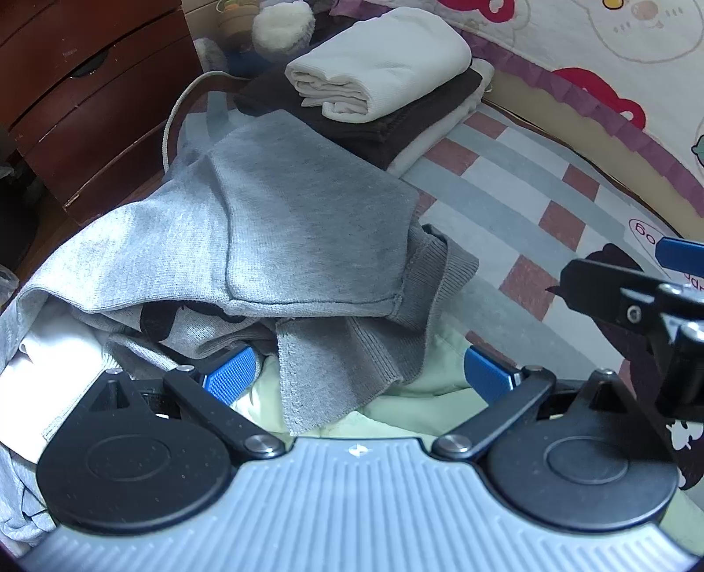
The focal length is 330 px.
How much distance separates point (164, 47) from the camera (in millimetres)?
395

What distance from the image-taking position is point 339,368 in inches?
11.51

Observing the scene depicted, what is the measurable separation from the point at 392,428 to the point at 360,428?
29 millimetres

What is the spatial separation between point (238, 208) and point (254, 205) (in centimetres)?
1.7

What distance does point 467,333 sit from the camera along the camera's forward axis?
1.070ft

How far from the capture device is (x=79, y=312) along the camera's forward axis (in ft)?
0.842

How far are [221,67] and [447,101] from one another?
1.604ft

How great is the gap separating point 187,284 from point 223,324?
0.050 meters

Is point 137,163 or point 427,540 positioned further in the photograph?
point 137,163

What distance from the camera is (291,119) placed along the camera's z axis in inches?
14.57

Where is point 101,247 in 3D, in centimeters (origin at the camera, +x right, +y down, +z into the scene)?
(-28.0, -3.0, 27.5)

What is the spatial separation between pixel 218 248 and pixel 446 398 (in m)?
0.262

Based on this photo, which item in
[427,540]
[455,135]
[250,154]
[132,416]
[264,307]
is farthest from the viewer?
[455,135]

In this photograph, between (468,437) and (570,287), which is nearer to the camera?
(468,437)

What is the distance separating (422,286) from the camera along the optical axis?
32.0cm

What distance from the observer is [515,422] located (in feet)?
0.224

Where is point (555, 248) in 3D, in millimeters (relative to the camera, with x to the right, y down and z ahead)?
(265, -34, 376)

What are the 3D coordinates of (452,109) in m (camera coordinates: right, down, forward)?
(0.144, -0.248, 0.431)

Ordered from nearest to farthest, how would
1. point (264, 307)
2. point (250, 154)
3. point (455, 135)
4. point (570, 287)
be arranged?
point (570, 287) → point (264, 307) → point (250, 154) → point (455, 135)

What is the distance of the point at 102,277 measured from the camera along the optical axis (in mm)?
261

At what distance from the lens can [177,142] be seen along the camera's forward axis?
17.74 inches

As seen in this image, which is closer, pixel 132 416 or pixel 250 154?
pixel 132 416

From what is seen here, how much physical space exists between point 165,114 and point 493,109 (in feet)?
2.096
